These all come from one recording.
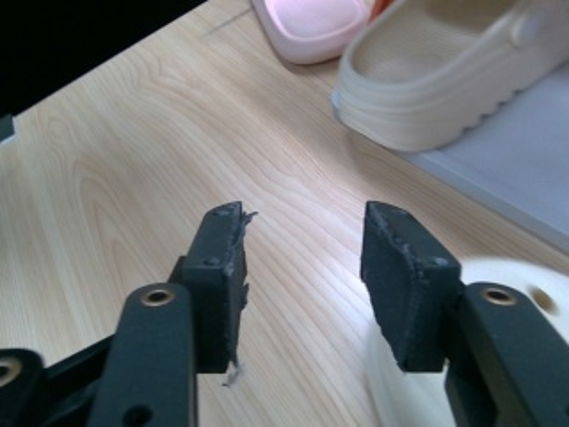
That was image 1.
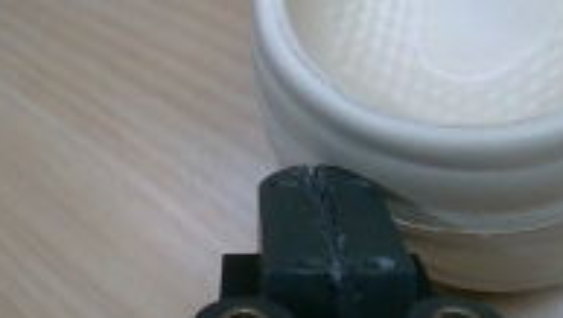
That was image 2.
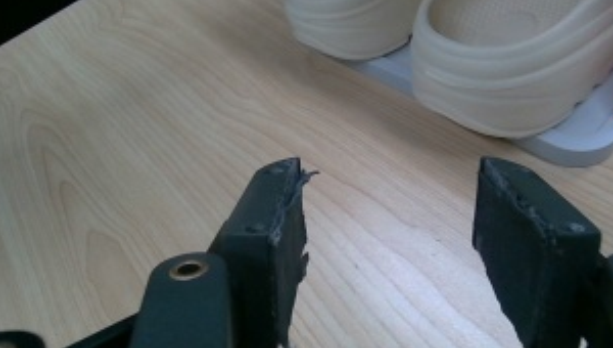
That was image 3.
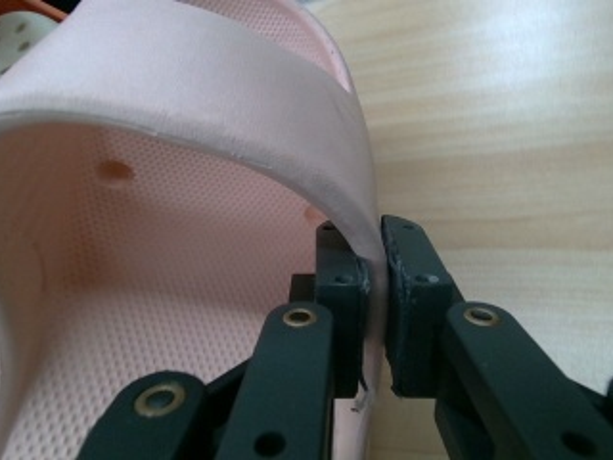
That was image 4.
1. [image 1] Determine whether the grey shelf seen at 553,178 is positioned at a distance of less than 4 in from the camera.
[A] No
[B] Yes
A
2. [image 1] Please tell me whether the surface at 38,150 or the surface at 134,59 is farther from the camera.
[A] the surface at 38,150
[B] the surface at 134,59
B
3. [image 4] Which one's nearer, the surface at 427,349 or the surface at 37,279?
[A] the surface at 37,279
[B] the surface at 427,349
B
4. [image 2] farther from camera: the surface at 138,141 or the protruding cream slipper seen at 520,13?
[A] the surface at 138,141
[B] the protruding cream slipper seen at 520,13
A
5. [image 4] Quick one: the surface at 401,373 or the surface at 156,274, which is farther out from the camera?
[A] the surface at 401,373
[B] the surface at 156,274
B
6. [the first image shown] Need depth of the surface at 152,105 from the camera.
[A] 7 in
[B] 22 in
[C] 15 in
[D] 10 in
C
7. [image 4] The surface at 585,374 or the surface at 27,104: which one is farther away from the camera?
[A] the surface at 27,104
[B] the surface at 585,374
B
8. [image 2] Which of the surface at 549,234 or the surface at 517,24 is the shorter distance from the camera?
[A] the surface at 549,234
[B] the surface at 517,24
A
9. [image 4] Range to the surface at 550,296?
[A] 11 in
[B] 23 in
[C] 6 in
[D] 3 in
C
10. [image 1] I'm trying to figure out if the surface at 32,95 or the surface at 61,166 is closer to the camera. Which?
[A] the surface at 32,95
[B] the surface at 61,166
B
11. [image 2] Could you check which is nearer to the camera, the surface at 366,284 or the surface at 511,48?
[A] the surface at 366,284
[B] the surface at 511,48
A
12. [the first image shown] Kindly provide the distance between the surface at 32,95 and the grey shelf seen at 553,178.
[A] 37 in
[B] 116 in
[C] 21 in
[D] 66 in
C
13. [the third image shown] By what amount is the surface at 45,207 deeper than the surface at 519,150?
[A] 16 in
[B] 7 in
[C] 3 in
C
